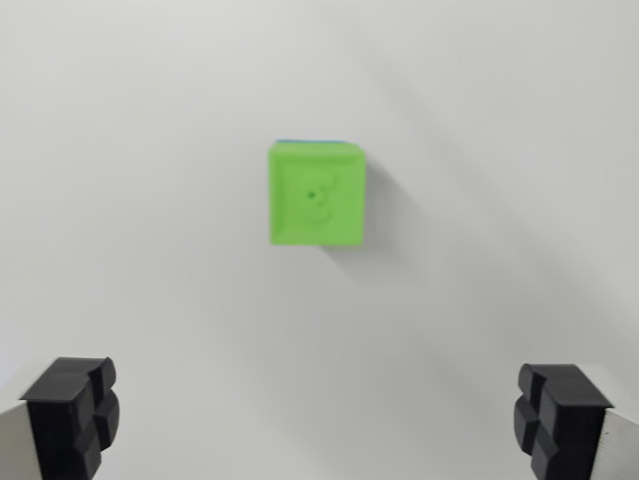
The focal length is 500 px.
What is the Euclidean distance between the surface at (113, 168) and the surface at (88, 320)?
5 in
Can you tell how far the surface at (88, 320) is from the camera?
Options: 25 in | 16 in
16 in
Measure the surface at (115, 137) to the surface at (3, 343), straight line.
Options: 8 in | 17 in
8 in
